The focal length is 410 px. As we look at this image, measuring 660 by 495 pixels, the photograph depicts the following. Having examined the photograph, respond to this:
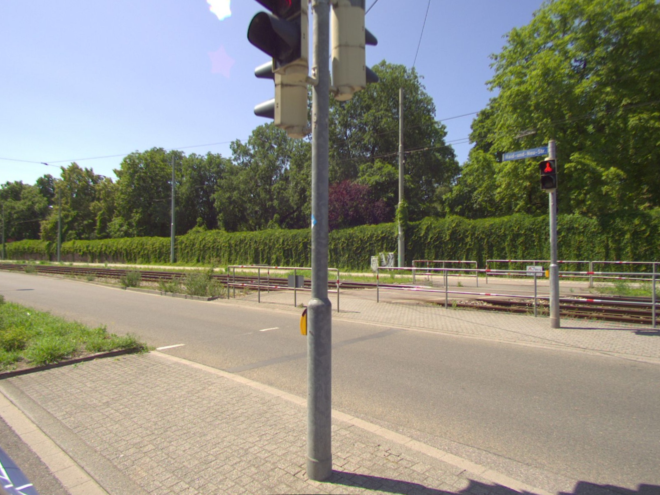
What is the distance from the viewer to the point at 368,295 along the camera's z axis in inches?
518

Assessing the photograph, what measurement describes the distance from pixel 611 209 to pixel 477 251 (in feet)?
19.3

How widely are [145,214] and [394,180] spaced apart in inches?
1361

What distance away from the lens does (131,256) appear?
45.8 meters

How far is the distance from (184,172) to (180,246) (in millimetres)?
14526

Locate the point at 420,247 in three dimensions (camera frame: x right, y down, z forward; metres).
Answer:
(5.08, 0.00, 23.42)

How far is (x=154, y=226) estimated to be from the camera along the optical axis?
50.0 m

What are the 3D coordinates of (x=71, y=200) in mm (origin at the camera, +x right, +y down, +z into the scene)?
(-40497, -7194, 63080)

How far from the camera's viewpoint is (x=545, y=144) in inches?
320

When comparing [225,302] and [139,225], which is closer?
[225,302]

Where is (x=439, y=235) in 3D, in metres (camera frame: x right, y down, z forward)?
(5.95, -0.65, 22.72)

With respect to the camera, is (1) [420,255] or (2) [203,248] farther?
(2) [203,248]

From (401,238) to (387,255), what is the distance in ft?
4.67

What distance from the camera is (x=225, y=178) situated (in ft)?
141

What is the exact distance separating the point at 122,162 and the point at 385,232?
41265 millimetres

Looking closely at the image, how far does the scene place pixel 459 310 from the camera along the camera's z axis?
9.76 metres

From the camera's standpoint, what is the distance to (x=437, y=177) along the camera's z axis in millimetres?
37680

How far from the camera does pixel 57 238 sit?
198 ft

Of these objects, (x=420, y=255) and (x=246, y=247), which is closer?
(x=420, y=255)

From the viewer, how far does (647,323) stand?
7986mm

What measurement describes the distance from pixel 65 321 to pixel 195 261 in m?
29.8

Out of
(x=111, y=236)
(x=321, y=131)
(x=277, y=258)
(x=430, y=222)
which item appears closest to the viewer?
(x=321, y=131)

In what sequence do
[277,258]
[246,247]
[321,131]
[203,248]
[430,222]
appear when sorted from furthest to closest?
[203,248], [246,247], [277,258], [430,222], [321,131]
